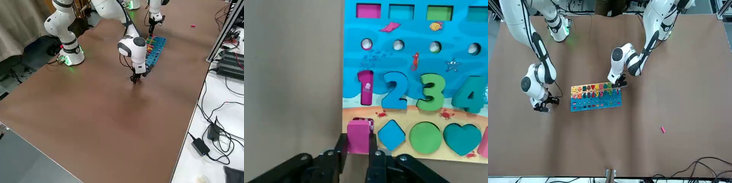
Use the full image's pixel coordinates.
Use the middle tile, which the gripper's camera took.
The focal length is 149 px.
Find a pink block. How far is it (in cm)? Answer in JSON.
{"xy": [358, 134], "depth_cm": 14.8}
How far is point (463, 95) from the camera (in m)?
0.151
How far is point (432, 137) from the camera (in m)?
0.162
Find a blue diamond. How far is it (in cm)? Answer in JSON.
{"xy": [391, 135], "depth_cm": 16.6}
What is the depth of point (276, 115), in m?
0.178
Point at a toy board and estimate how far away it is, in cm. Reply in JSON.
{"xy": [355, 57], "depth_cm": 15.7}
